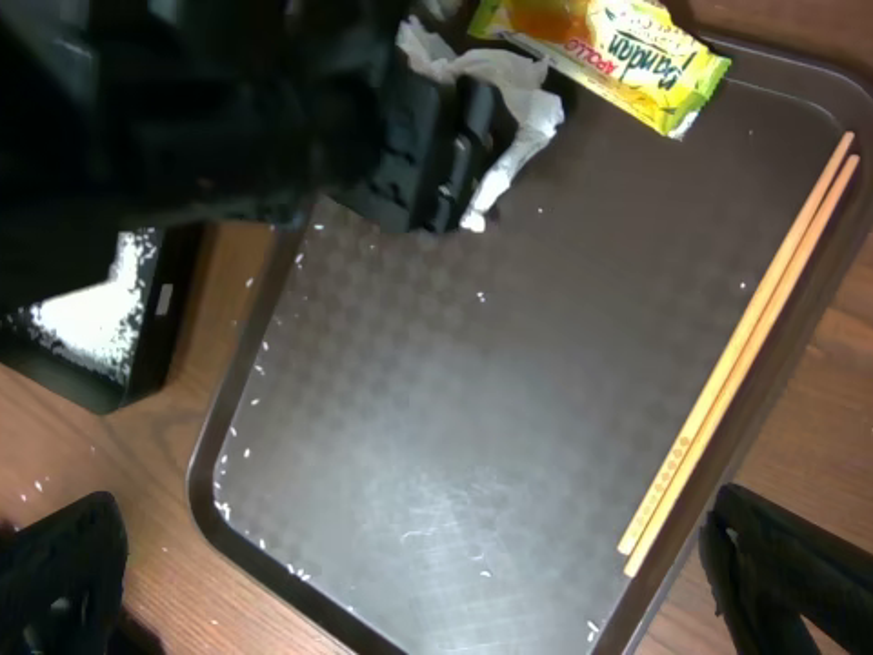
Along where the gripper points, the separation between its tips and the brown serving tray at column 471, row 370 is 9.5 in.
Lining my fingers up with the brown serving tray at column 471, row 370 takes a sideways move of 1.5 in to the right.
